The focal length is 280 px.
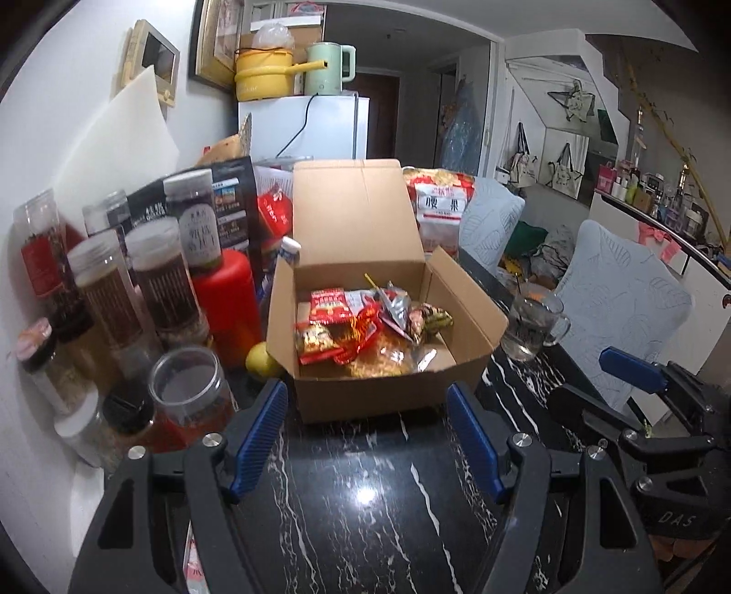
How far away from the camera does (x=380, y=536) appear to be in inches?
8.19

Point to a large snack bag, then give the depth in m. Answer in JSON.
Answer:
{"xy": [439, 206], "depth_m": 0.570}

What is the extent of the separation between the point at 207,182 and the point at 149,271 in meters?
0.113

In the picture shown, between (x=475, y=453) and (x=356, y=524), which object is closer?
(x=475, y=453)

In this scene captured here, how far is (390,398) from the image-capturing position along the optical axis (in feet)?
1.006

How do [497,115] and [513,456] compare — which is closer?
[513,456]

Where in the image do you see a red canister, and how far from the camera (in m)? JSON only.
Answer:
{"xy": [229, 302], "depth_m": 0.312}

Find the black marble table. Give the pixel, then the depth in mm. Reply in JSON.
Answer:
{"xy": [366, 503], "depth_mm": 239}

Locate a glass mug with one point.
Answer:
[530, 325]

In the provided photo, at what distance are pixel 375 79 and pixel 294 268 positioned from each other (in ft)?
12.556

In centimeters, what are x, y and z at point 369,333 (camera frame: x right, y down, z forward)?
(0.7, 3.1, 36.5)

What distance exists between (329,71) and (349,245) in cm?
85.5

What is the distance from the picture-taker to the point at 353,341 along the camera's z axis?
367 mm

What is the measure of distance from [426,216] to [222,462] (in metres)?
0.591

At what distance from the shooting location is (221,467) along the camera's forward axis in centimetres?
6.8

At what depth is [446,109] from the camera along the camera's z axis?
6.362 feet

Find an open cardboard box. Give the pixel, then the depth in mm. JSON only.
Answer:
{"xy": [384, 398], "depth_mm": 302}

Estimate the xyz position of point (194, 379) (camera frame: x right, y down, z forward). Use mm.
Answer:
(-175, 73, 246)

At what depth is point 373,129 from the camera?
10.705 ft

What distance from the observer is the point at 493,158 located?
5.612 ft

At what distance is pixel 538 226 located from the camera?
6.653ft

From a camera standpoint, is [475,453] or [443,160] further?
[443,160]

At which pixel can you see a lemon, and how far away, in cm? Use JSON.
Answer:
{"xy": [261, 361], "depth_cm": 33.3}
